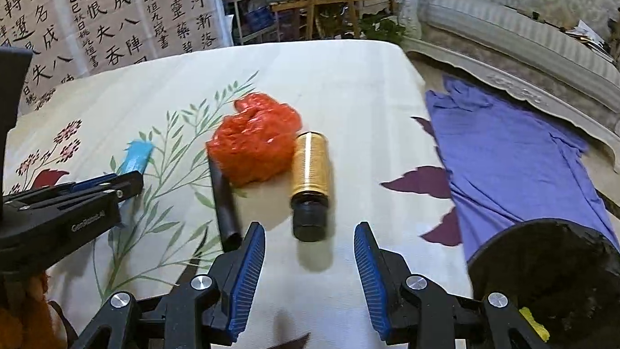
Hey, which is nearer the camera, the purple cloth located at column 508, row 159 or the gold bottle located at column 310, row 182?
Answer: the gold bottle
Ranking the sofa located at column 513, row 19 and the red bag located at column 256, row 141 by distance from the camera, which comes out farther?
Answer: the sofa
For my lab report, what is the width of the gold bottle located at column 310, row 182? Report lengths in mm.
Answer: approx. 22 millimetres
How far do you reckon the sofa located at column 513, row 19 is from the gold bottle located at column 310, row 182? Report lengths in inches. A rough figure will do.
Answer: approx. 60 inches
